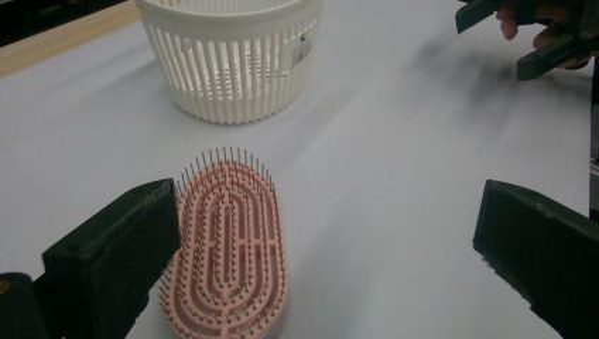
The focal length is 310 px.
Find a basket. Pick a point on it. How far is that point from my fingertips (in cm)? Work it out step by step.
Where the fingertips would meet: pixel (325, 190), depth ≈ 11.4 cm
Basket: pixel (233, 45), depth ≈ 22.0 cm
Forward = object depth - fingertip depth = 22.0 - 11.4 = 10.6 cm
Right of the fingertips ≈ -5.7 cm
Down from the fingertips ≈ -9.7 cm
Straight-line distance = √(forward² + right² + down²) = √(10.6² + (-5.7)² + (-9.7)²) = 15.5 cm
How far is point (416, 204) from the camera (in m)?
0.242
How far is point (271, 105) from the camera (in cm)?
27.0
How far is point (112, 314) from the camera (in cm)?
6.0
